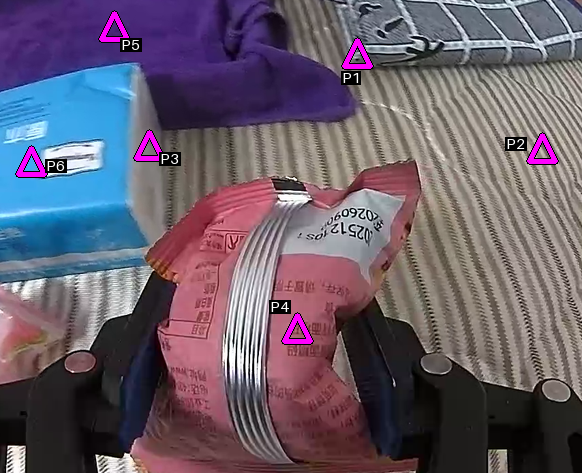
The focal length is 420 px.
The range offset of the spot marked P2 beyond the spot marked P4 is 145 mm.
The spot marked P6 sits 141 mm from the camera.
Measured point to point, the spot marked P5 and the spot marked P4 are 295 mm apart.
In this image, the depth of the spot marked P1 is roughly 252 mm.
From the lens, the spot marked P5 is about 273 mm away.
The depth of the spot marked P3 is 182 mm.
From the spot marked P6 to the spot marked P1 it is 205 mm.
